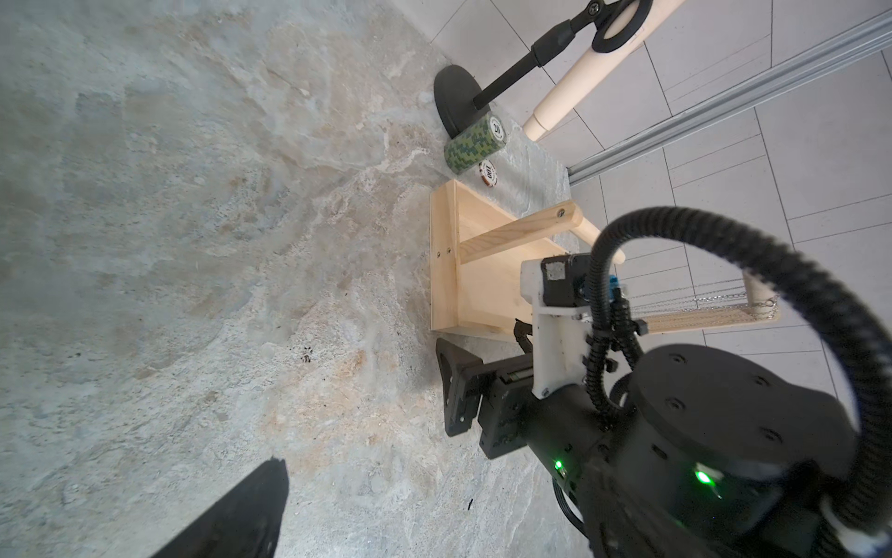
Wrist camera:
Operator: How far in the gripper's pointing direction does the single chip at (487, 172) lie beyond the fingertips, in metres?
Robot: approx. 0.404 metres
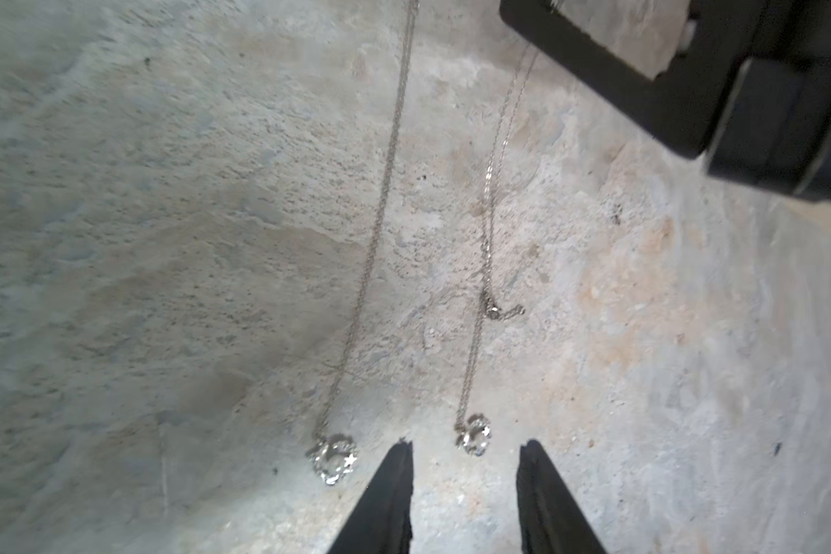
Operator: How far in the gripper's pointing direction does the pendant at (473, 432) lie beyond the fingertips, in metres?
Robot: approx. 0.041 metres
